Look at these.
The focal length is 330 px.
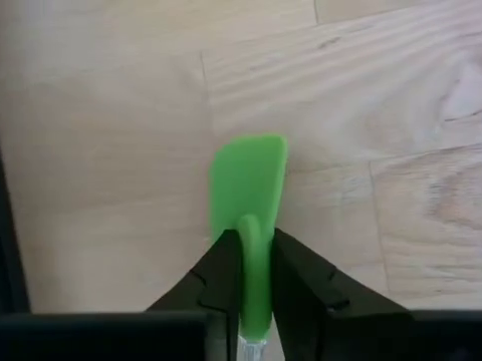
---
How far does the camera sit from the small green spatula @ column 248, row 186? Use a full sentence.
From where the picture was taken, the small green spatula @ column 248, row 186 is about 9.3 cm away.
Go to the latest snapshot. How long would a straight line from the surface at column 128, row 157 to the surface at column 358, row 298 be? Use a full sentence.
Taking depth into account, the surface at column 128, row 157 and the surface at column 358, row 298 are 7.7 cm apart.
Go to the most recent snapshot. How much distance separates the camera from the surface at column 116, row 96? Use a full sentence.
From where the picture was taken, the surface at column 116, row 96 is about 10.1 cm away.
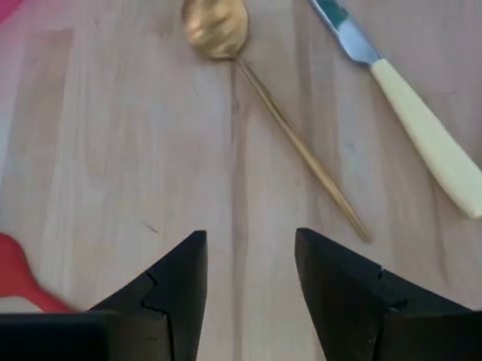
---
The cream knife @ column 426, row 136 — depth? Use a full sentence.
The picture puts the cream knife @ column 426, row 136 at a depth of 18.8 cm.
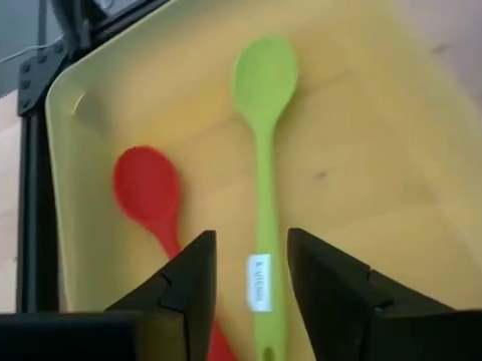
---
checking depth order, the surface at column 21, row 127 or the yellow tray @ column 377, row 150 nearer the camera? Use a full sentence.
Between the surface at column 21, row 127 and the yellow tray @ column 377, row 150, the one more in the foreground is the yellow tray @ column 377, row 150.
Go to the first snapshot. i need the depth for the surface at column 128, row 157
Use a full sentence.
In camera coordinates, the surface at column 128, row 157 has a depth of 10.3 cm.
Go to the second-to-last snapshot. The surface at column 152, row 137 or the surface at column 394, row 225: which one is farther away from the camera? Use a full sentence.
Looking at the surface at column 152, row 137 and the surface at column 394, row 225, the one further back is the surface at column 152, row 137.
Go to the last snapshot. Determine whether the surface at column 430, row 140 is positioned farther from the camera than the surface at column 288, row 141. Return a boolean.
false
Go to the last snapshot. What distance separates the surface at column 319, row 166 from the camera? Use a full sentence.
The surface at column 319, row 166 lies at roughly 19.0 cm from the camera.
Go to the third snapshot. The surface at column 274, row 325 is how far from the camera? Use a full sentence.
Seen from the camera, the surface at column 274, row 325 lies at a depth of 15.9 cm.
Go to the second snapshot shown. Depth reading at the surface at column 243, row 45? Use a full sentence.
The camera sees the surface at column 243, row 45 at a depth of 23.9 cm.
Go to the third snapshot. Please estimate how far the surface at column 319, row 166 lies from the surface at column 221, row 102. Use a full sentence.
The Euclidean distance from the surface at column 319, row 166 to the surface at column 221, row 102 measures 8.2 cm.
